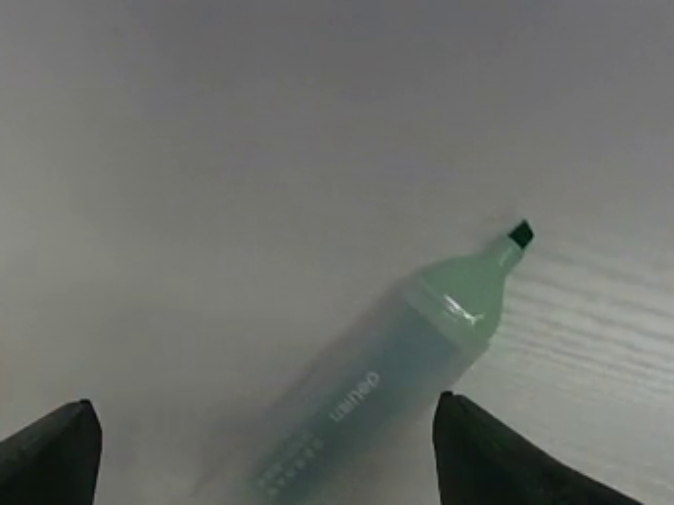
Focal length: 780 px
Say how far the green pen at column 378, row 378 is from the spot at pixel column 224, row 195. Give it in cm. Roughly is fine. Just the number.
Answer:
6
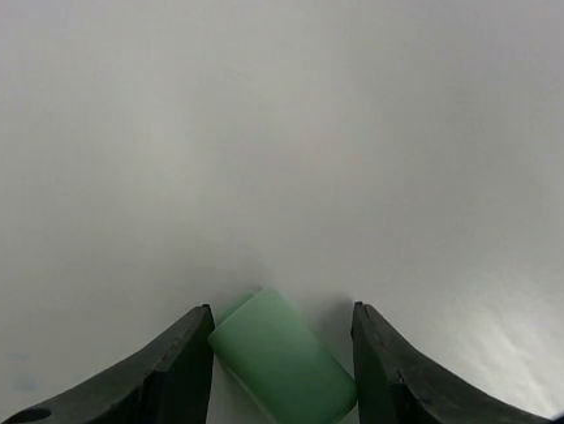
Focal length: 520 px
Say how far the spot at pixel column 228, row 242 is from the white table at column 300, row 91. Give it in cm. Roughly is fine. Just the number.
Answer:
5
